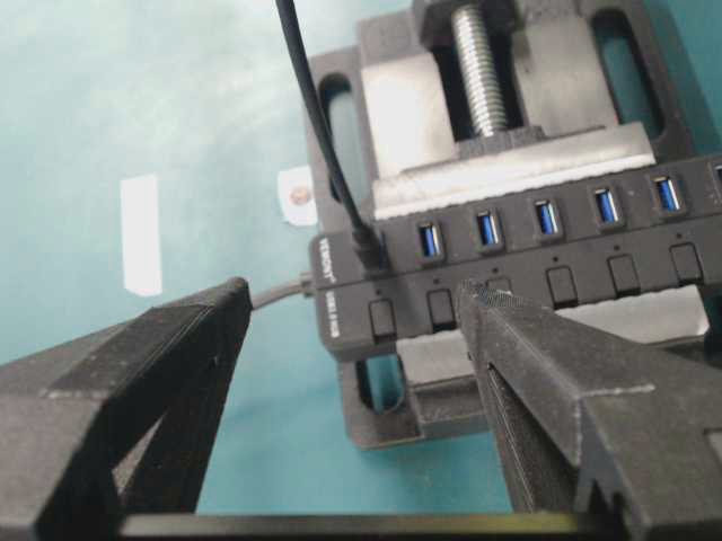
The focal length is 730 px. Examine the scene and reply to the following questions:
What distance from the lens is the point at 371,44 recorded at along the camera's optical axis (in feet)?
1.08

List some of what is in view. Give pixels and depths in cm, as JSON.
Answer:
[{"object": "USB", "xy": [367, 249], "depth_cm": 24.8}]

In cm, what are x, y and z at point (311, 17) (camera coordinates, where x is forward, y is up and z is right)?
(37.3, 13.8, -3.1)

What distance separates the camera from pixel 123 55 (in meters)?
0.39

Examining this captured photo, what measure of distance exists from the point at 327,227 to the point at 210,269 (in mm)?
60

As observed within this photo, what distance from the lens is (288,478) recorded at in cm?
30.3

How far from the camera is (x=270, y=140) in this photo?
0.35 metres

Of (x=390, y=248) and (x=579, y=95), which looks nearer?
(x=390, y=248)

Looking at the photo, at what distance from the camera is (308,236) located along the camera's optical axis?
33.5 centimetres

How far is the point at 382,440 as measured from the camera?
292 millimetres

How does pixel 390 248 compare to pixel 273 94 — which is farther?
pixel 273 94

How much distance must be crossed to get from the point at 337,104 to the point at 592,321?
0.566ft

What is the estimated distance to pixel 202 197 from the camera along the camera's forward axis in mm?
351

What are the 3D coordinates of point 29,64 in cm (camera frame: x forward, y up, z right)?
(39.6, 12.2, -18.6)

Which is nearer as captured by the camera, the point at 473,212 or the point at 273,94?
the point at 473,212

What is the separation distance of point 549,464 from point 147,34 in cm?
34.5

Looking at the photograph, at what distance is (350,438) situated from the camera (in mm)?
294

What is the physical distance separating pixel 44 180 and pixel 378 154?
18.0 cm
